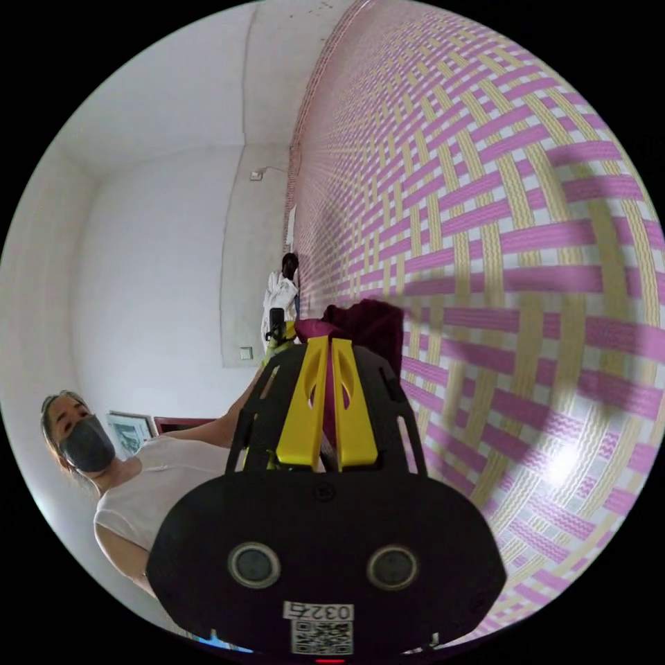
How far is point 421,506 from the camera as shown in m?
0.04

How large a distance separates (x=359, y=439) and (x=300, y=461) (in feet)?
0.07

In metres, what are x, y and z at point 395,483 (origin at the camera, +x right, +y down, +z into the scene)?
(0.019, 0.041, 0.046)

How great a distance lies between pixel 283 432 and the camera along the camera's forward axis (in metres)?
0.07

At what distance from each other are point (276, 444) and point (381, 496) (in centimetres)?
3.9

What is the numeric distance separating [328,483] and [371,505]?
0.044 ft

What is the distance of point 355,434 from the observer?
6.6 centimetres

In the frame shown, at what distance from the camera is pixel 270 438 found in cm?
6.4

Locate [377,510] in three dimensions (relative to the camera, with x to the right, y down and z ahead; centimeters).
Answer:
(1.3, 4.5, 4.0)

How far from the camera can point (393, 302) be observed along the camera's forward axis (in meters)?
0.21

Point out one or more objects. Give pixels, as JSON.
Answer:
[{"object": "woven mat", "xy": [499, 229]}]

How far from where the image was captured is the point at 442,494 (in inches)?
1.60

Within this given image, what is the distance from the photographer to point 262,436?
64mm

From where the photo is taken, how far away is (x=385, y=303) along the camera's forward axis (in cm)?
22.3
